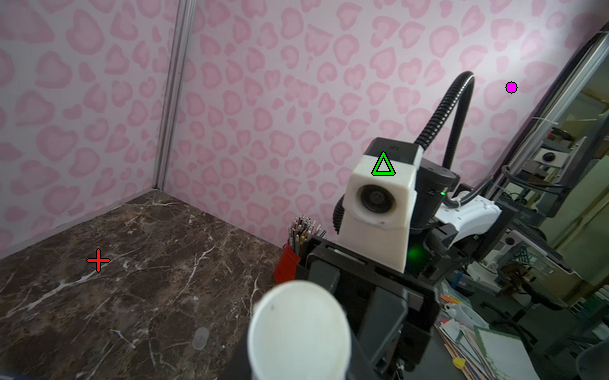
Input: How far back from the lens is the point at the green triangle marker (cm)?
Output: 11.9
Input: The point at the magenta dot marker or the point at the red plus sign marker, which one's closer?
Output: point at the red plus sign marker
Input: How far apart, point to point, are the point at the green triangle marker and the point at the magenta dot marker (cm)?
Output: 74.3
